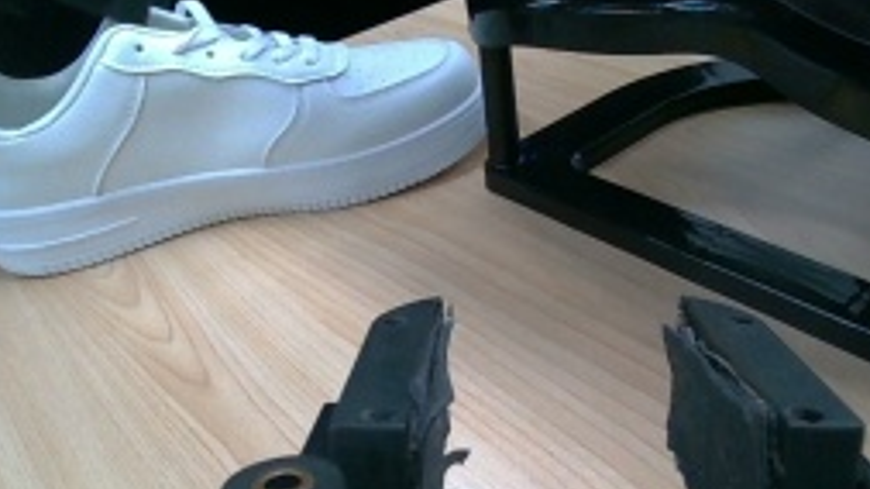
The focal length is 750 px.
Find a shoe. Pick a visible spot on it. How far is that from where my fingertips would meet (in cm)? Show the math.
Where the fingertips would meet: pixel (556, 359), depth ≈ 11.2 cm
Shoe: pixel (208, 122), depth ≈ 36.0 cm
Forward = object depth − fingertip depth = 36.0 − 11.2 = 24.8 cm
Right of the fingertips ≈ -14.8 cm
Down from the fingertips ≈ -10.0 cm
Distance = √(forward² + right² + down²) = √(24.8² + (-14.8)² + (-10.0)²) = 30.6 cm
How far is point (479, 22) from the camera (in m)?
0.318
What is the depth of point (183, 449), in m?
0.278
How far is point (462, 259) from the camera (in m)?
0.352
